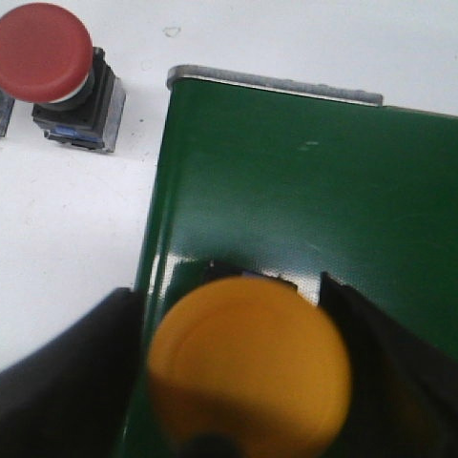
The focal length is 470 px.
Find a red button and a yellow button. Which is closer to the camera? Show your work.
Red button: pixel (37, 54), depth: about 17.2 cm
Yellow button: pixel (247, 362), depth: about 8.8 cm
Comparison: 8.8 < 17.2
Closer: yellow button
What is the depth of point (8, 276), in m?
0.231
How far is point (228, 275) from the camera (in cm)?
16.3
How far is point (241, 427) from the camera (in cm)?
8.5
